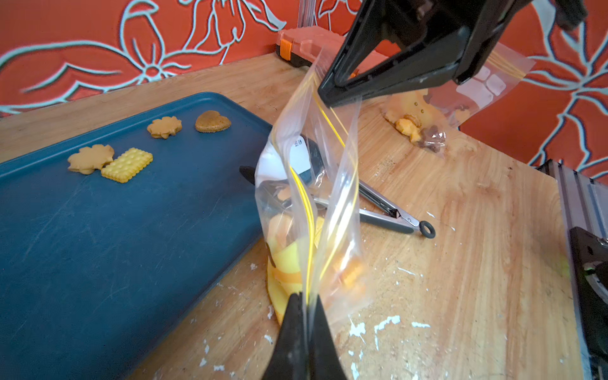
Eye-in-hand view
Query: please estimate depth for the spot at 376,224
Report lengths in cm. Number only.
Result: 27.2
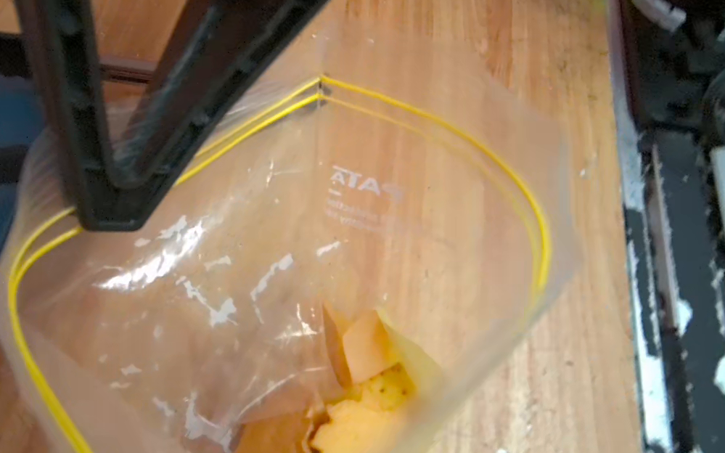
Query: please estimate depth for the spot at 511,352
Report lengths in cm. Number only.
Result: 25.6
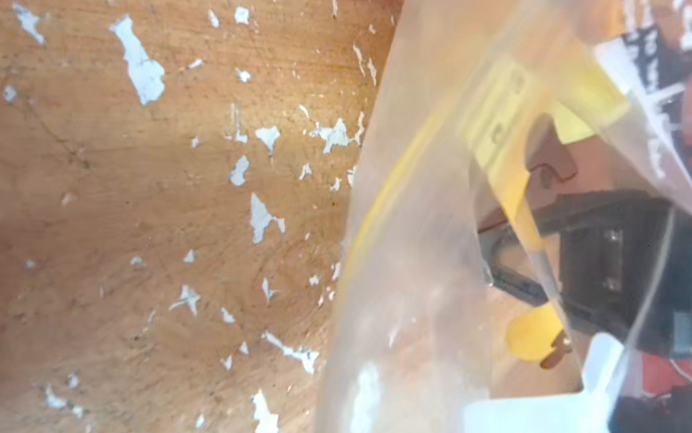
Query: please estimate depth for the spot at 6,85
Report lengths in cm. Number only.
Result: 11.6
